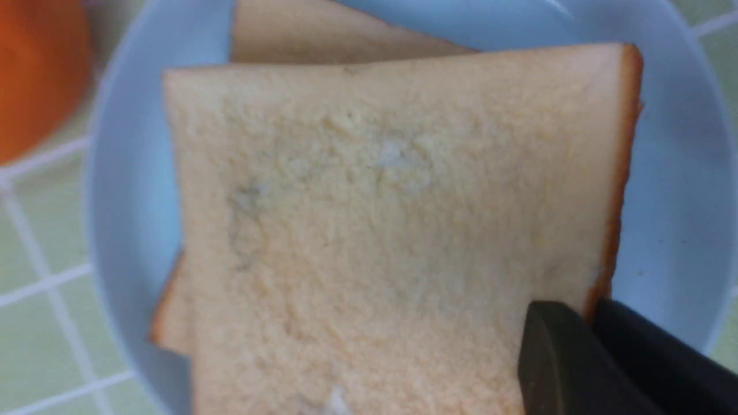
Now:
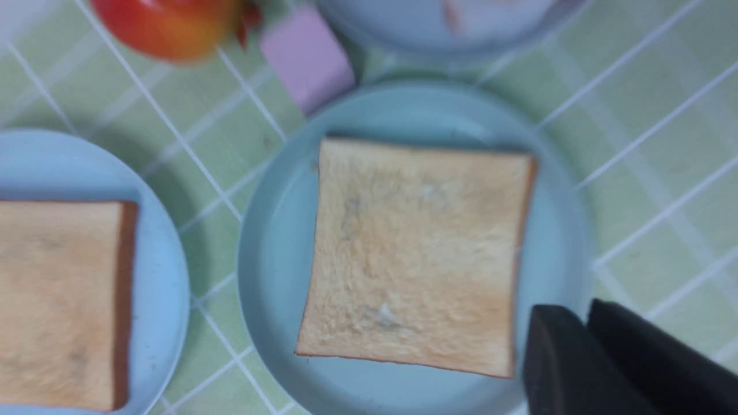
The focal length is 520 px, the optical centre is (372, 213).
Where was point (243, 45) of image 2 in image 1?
out of view
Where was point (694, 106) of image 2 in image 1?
out of view
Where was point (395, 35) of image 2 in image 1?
out of view
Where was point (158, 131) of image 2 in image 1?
out of view
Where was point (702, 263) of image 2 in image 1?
out of view
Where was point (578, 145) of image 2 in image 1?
out of view
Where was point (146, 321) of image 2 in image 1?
hidden
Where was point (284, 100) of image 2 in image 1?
out of view
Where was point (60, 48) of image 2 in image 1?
out of view
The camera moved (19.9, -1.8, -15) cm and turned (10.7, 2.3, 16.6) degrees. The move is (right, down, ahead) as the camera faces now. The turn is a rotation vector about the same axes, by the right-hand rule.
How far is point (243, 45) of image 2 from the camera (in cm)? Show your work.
Same point in image 1: out of view, so can't triangulate
Estimated depth ≈ 30.4 cm
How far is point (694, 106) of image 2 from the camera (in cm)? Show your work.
Same point in image 1: out of view, so can't triangulate
Estimated depth ≈ 30.3 cm
